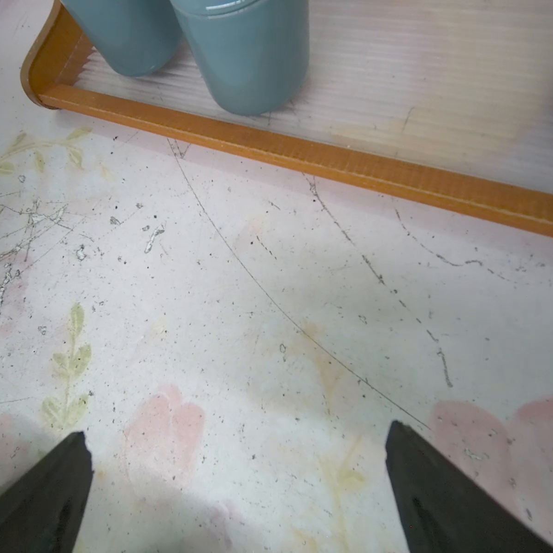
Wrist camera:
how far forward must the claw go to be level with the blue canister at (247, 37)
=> 0.134 m.
